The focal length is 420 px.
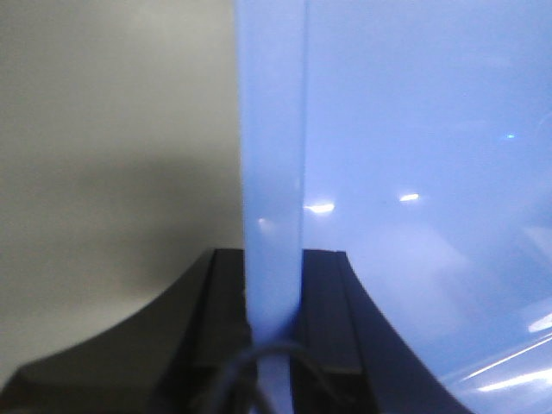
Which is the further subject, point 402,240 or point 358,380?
point 402,240

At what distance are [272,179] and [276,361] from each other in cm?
4.0

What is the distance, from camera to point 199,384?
73mm

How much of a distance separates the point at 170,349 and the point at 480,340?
237mm

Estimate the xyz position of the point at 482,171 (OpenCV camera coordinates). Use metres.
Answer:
(0.115, -0.009, 0.229)

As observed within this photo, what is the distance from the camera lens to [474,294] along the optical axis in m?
0.245

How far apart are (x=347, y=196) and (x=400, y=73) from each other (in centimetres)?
6.8

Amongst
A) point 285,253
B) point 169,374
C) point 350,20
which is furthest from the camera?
point 350,20

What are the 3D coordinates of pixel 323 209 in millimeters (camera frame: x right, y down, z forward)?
(31, 11, 229)

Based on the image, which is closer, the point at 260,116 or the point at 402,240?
the point at 260,116

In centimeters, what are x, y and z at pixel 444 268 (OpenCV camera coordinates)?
(9.9, 4.4, 23.9)

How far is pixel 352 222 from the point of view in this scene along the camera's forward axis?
230mm

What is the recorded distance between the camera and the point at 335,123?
221 mm

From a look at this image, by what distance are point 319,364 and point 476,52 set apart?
0.654 ft

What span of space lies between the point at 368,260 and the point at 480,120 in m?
0.093

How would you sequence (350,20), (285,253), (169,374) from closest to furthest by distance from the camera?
(169,374)
(285,253)
(350,20)

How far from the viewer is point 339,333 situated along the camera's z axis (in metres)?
0.077

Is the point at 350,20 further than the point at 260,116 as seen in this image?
Yes

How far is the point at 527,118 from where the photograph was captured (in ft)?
0.737

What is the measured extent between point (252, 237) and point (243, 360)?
0.022 meters

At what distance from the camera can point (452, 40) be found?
215 mm

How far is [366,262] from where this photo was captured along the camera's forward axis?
0.767 ft

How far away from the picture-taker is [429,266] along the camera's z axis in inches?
9.33
